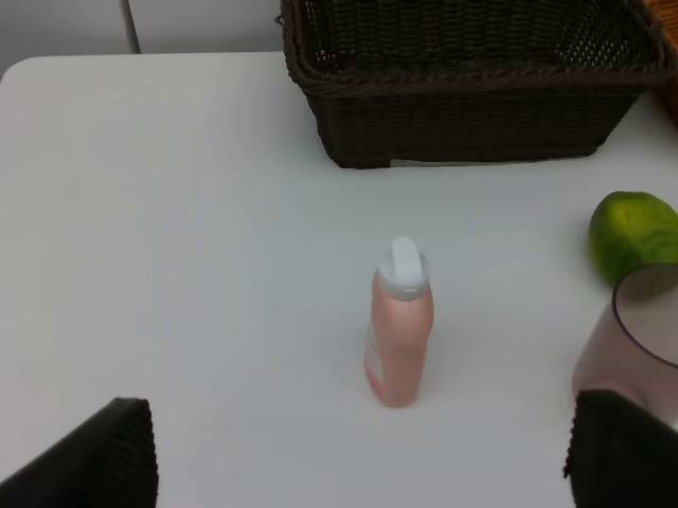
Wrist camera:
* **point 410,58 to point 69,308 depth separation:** 0.17 m
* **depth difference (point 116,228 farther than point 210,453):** 0.11 m
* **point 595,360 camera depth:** 0.37 m
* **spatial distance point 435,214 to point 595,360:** 0.18 m
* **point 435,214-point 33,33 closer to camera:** point 435,214
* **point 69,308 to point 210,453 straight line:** 0.15 m
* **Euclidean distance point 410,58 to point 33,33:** 0.37 m
